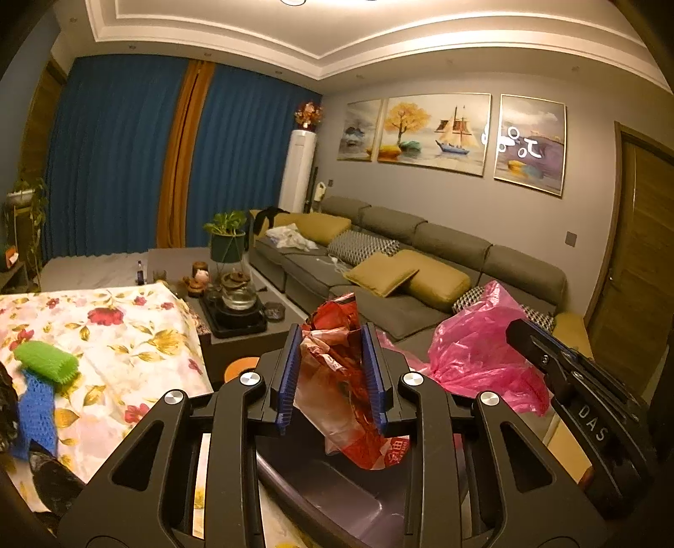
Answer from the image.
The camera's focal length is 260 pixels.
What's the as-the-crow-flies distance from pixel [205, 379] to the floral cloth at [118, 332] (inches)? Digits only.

6.7

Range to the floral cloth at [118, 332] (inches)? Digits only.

11.0

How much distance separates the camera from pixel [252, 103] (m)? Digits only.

2.679

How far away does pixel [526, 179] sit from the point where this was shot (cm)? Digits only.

144.9

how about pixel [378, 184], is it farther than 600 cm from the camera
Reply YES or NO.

NO

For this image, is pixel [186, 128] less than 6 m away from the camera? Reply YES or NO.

YES

